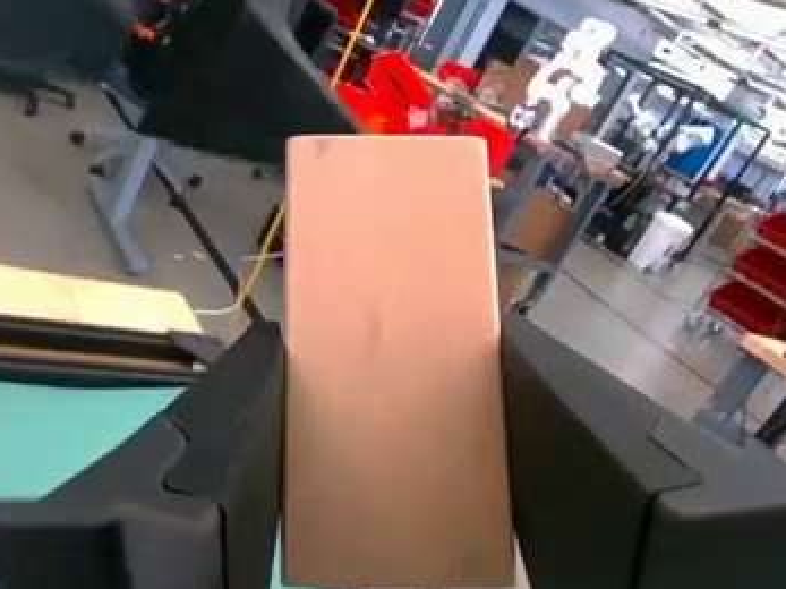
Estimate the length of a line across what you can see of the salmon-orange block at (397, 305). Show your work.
Actual size ≈ 6.0 cm
Endpoints: (396, 136), (401, 586)
Apparent size = √((401 − 396)² + (586 − 136)²) = 450 px
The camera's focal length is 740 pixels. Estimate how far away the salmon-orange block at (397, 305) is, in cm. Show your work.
Depth = focal length × actual size / apparent size = 740 × 6.0 / 450 = 9.9 cm
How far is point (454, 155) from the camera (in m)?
0.10
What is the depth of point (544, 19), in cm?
509.6
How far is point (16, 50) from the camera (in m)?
0.12
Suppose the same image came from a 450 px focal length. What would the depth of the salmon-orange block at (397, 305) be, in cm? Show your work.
Depth = focal length × actual size / apparent size = 450 × 6.0 / 450 = 6.0 cm
